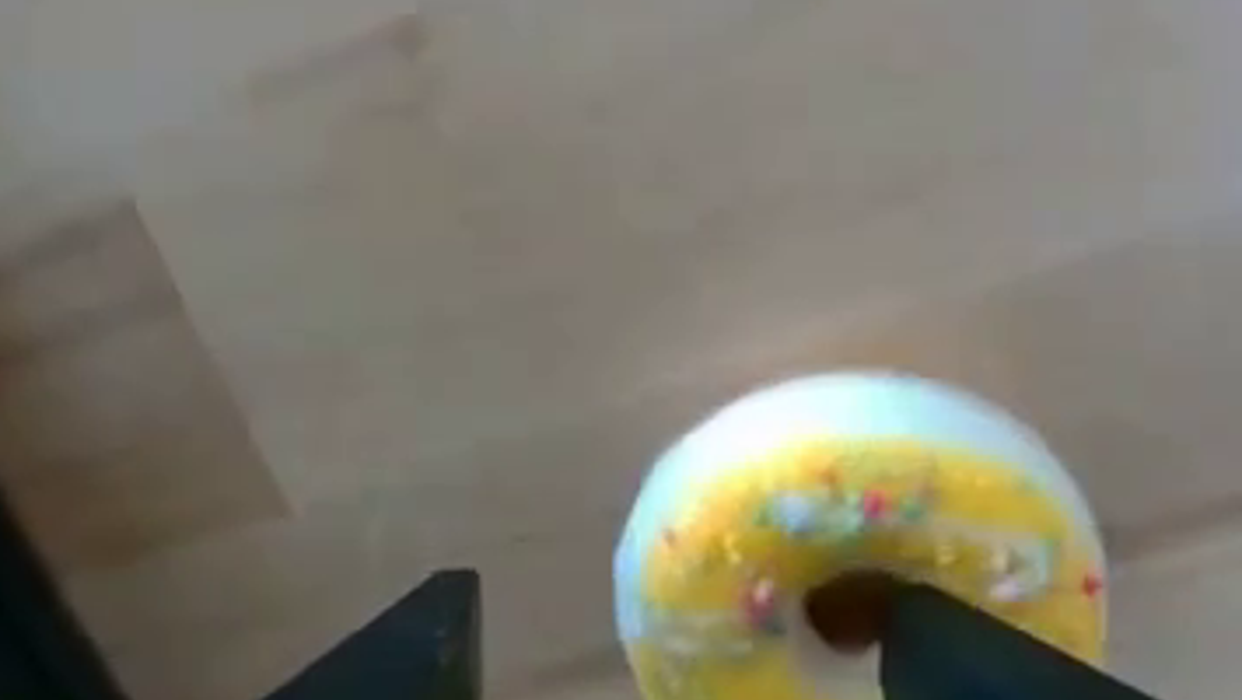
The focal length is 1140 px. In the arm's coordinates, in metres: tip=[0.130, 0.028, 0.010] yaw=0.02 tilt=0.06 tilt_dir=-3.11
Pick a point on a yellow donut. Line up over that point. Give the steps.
Yellow donut: pixel (855, 631)
Going straight down, the gripper lands at: (699, 627)
Gap right in the image ≈ 0.015 m
Gap up in the image ≈ 0.000 m
Image right, in the arm's axes = (cos(yaw), sin(yaw)) = (cos(0.02), sin(0.02)) = (1.000, 0.020)
Image up, in the arm's axes = (-sin(yaw), cos(yaw)) = (-0.020, 1.000)
Move = gap right × image right + gap up × image up = 0.015 × (1.000, 0.020) + 0.000 × (-0.020, 1.000) = (0.015, 0.000) m
Goal = tip + move = (0.130, 0.028) + (0.015, 0.000) = (0.145, 0.028) m
Length of the move = √(0.015² + 0.000²) = 0.015 m
Lined up before the move (within 0.02 m)? 0.015 < 0.02, so yes
